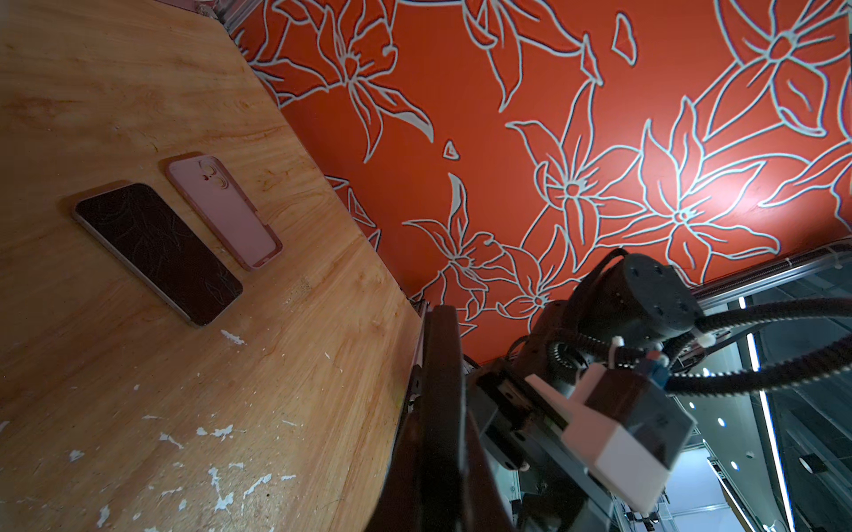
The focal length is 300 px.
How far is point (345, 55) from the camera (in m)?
0.615
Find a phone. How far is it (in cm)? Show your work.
Pixel: (128, 217)
Edge pixels: (135, 273), (183, 222)
Span in pixels = sqrt((183 - 135)^2 + (273 - 222)^2) = 70 px
Real span: about 7.0 cm
Distance from the camera = focal length * real span / span in pixels = 300 * 7.0 / 70 = 30.0 cm
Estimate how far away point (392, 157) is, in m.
0.691
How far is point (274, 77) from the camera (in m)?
0.648
